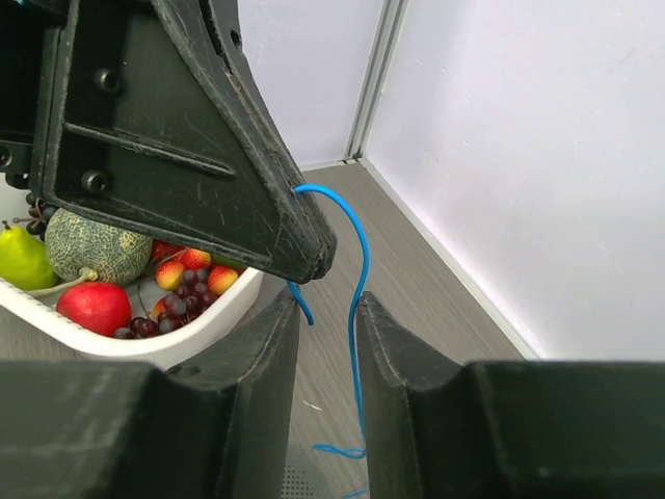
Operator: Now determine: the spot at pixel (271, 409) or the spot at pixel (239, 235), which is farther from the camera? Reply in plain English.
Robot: The spot at pixel (239, 235) is the farther one.
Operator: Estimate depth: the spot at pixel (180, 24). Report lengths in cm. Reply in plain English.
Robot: Looks like 10.9cm.
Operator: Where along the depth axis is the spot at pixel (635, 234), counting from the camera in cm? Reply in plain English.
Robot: 47.8cm.
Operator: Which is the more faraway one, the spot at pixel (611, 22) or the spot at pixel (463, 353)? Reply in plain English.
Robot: The spot at pixel (463, 353).
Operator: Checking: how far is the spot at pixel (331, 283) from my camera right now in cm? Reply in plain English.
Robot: 63.6cm, roughly.
